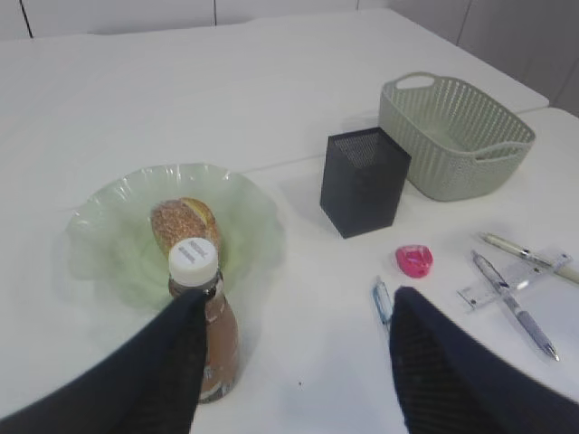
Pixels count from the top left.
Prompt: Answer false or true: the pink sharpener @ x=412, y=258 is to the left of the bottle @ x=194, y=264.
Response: false

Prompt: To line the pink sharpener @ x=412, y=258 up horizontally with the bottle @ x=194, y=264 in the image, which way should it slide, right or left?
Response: left

